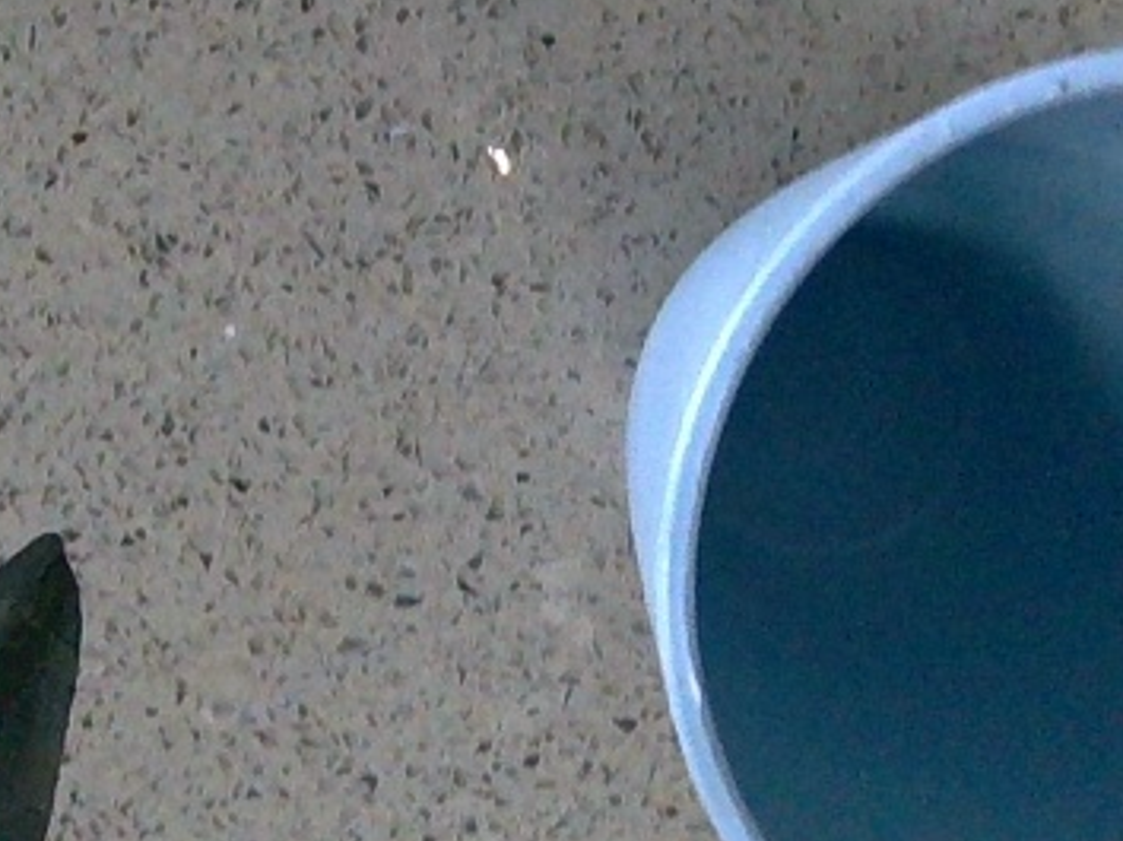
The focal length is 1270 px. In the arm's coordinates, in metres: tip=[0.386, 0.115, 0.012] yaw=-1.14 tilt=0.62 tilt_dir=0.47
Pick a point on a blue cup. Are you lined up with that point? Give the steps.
Blue cup: at (927, 537)
Spot straight below the gripper: (527, 502)
Gap right in the image ≈ 0.061 m
Gap up in the image ≈ -0.004 m
Image right, in the arm's axes = (cos(yaw), sin(yaw)) = (cos(-1.14), sin(-1.14)) = (0.418, -0.909)
Image up, in the arm's axes = (-sin(yaw), cos(yaw)) = (0.909, 0.418)
Move = gap right × image right + gap up × image up = 0.061 × (0.418, -0.909) + (-0.004) × (0.909, 0.418) = (0.022, -0.057) m
Target = tip + move = (0.386, 0.115) + (0.022, -0.057) = (0.408, 0.058) m
Length of the move = √(0.022² + (-0.057)²) = 0.061 m
Lined up (within 0.02 m)? 0.061 ≥ 0.02, so no
